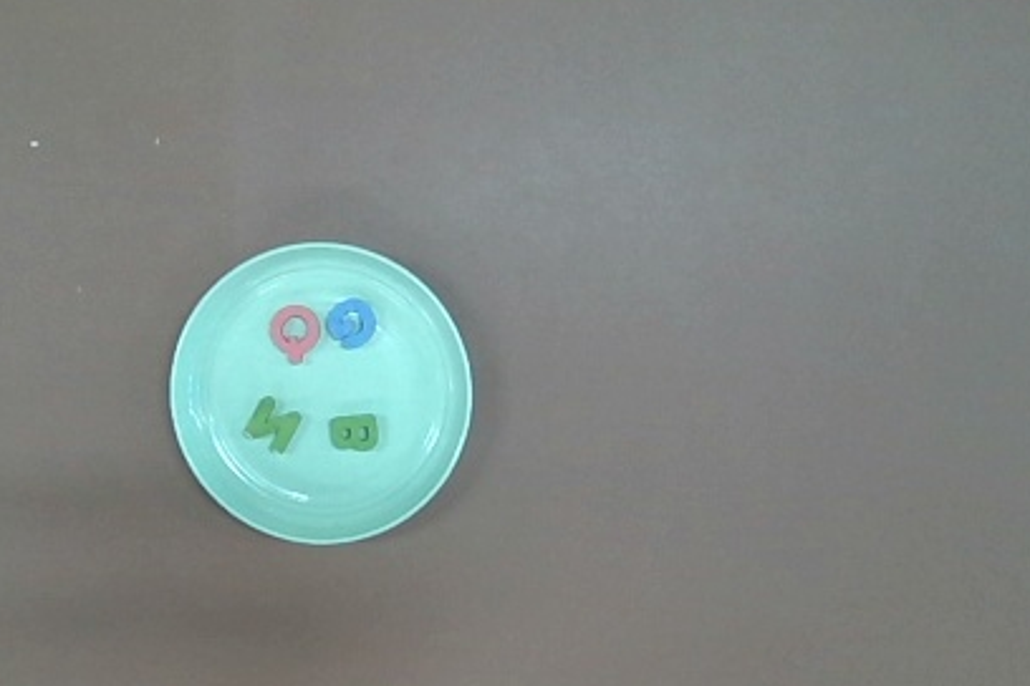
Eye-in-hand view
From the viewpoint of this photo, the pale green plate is 66.4 centimeters away.
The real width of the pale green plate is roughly 19.7 centimeters.
